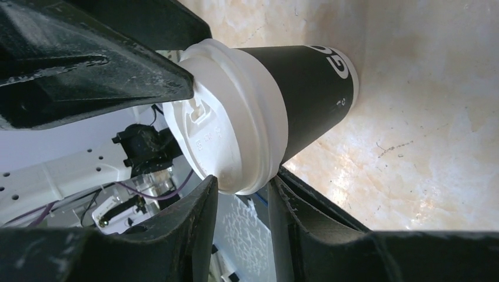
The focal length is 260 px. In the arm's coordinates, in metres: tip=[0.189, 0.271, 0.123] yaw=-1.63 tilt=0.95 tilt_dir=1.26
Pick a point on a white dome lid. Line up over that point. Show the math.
White dome lid: at (218, 123)
Spot straight below the gripper: (357, 118)
Error right in the image ~ -0.001 m
Error up in the image ~ 0.042 m
Image right, in the arm's axes = (cos(yaw), sin(yaw)) = (cos(-1.63), sin(-1.63)) = (-0.059, -0.998)
Image up, in the arm's axes = (-sin(yaw), cos(yaw)) = (0.998, -0.059)
Move = error right * image right + error up * image up = -0.001 * (-0.059, -0.998) + 0.042 * (0.998, -0.059) = (0.042, -0.001) m
Target = tip + move = (0.189, 0.271) + (0.042, -0.001) = (0.231, 0.270) m
Length of the move = sqrt(0.042**2 + (-0.001)**2) = 0.042 m
Lined up to begin with (within 0.02 m)? 0.042 >= 0.02, so no
